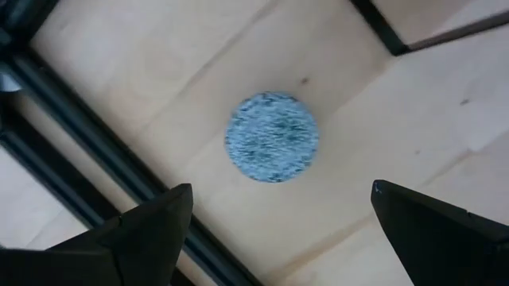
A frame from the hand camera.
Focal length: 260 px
- forward TCP travel left to the speckled blue round candle tin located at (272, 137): 65 mm
